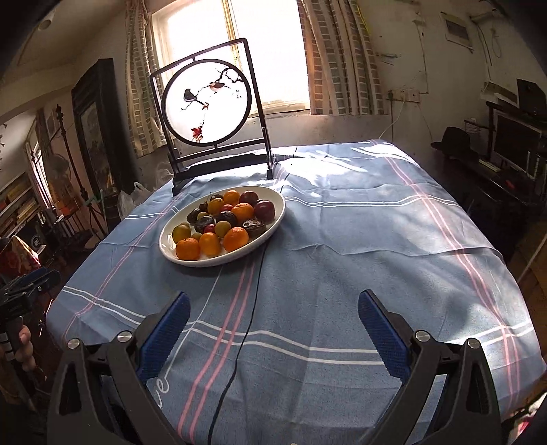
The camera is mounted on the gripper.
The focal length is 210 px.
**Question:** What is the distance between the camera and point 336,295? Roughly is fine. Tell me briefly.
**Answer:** I'd say 237 mm.

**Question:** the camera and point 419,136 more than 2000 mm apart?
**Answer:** no

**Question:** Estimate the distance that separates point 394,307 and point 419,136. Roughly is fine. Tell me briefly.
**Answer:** About 1329 mm apart.

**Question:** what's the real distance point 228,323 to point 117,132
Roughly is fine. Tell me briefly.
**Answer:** Looks like 1856 mm.

